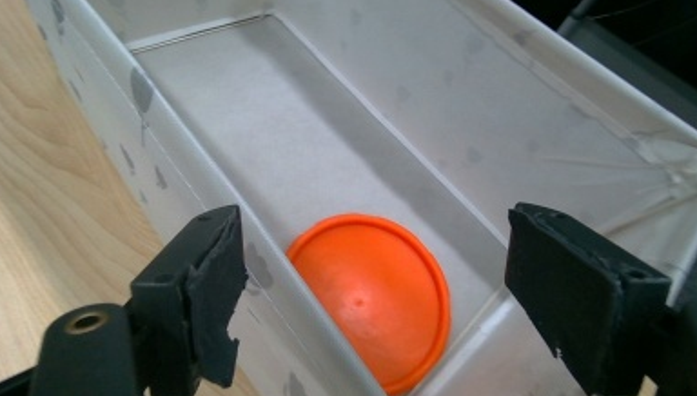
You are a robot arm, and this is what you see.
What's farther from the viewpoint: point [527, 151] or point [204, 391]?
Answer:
Point [527, 151].
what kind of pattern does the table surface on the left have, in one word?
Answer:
woodgrain
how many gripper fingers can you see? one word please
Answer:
two
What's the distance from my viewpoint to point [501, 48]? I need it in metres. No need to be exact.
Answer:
0.33 metres.
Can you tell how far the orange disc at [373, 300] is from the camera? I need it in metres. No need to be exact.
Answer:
0.34 metres.
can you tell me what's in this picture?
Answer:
a round orange object sits in a pale fabric-like bin on a wooden surface, with two black gripper fingers reaching in from the sides.
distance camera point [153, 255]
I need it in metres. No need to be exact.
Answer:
0.32 metres.
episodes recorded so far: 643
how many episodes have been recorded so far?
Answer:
643 episodes have been recorded so far.
